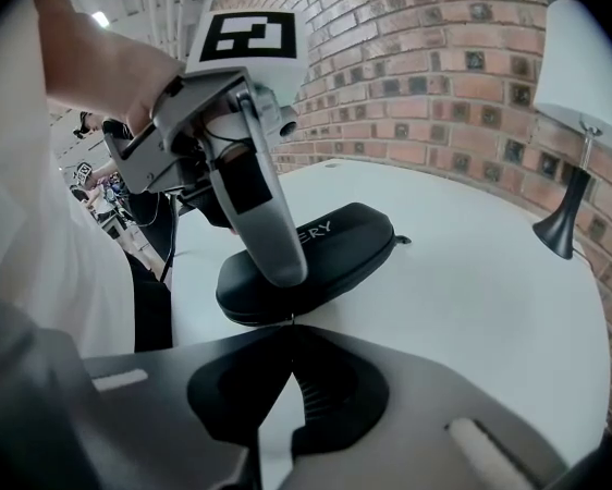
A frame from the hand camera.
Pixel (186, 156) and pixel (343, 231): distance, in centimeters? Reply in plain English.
Around 12.7 cm.
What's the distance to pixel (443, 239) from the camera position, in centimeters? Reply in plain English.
Estimated at 18.4 cm.
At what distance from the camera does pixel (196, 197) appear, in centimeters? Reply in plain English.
It's roughly 14.0 cm from the lens.
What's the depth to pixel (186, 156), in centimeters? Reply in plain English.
The camera is 8.6 cm from pixel (186, 156).
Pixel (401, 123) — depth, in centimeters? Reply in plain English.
Maybe 35.7 cm.
